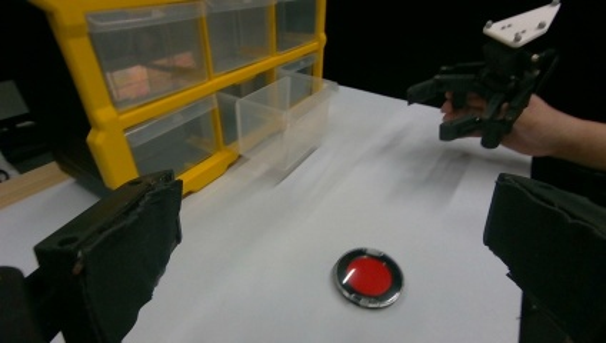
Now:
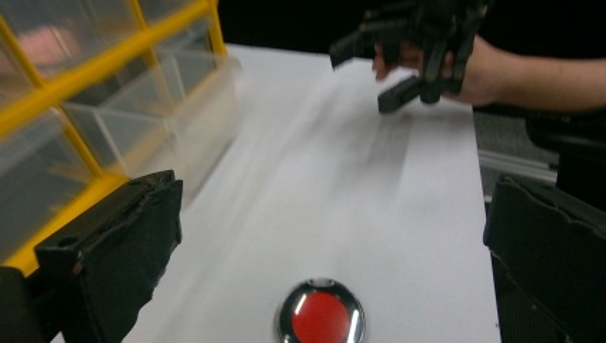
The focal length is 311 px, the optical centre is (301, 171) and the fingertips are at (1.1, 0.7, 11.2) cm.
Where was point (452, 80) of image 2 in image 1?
[503, 121]
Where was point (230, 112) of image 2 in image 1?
[320, 126]
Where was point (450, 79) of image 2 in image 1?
[502, 120]
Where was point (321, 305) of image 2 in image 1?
[370, 267]
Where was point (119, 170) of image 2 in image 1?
[235, 148]
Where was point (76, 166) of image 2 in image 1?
[207, 140]
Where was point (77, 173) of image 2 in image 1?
[206, 145]
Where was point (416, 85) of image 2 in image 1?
[472, 120]
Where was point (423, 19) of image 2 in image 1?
[488, 74]
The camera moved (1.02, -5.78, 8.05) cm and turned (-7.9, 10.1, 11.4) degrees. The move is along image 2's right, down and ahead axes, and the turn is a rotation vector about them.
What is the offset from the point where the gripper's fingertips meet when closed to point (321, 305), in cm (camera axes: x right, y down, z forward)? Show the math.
In image 1: (370, 267)
Lens distortion: small
Without the rotation = (370, 267) rotated by (7.9, -10.1, -11.4) degrees = (326, 211)
Parallax in y = 211 - 305 = -94 px
Pixels from centre = 211 - 171 = 40 px
Depth = (focal length * move down - pixels from centre * move ahead) / parallax = (311 * (-5.78) - 40 * 8.05) / (-94) = (-1797.58 - 322) / (-94) = -2119.58 / (-94) = 22.5 cm
Right of the camera: about 1.5 cm
Down from the camera: about 9.9 cm
From the fingertips = (right, down, depth) - fingertips = (1.5, 9.9, 22.5) - (1.1, 0.7, 11.2) = (0.4, 9.2, 11.3) cm
Would the fingertips close on that exact spot? no
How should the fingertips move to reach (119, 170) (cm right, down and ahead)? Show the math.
In image 1: (235, 148)
Lens distortion: small
Without the rotation = (235, 148) rotated by (7.9, -10.1, -11.4) degrees = (165, 122)
Parallax in y = 122 - 170 = -48 px
Pixels from centre = 122 - 171 = -49 px
Depth = (focal length * move down - pixels from centre * move ahead) / parallax = (311 * (-5.78) - (-49) * 8.05) / (-48) = (-1797.58 - (-394.45)) / (-48) = -1403.13 / (-48) = 29.2 cm
Right of the camera: about -17.3 cm
Down from the camera: about 0.0 cm
From the fingertips = (right, down, depth) - fingertips = (-17.3, 0.0, 29.2) - (1.1, 0.7, 11.2) = (-18.4, -0.7, 18.0) cm
Would the fingertips close on that exact spot? no
